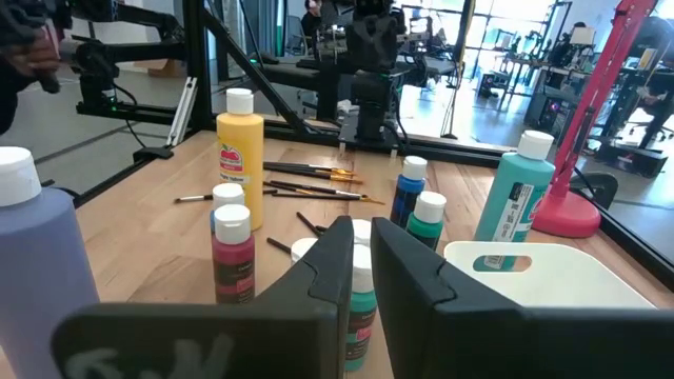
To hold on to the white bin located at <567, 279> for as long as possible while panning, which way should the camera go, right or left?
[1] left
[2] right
[2]
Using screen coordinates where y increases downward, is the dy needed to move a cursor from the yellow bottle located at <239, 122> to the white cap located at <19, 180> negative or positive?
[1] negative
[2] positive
[2]
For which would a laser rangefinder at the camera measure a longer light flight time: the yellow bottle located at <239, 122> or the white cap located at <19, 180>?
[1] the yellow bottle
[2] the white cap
[1]
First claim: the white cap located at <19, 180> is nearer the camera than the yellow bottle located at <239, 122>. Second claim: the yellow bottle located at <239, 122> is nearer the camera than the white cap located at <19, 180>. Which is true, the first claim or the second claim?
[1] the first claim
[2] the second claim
[1]
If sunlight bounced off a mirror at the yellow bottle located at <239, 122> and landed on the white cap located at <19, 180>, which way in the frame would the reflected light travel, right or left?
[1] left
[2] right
[1]
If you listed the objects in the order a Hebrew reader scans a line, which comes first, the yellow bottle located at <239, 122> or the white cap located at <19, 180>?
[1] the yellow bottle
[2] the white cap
[1]
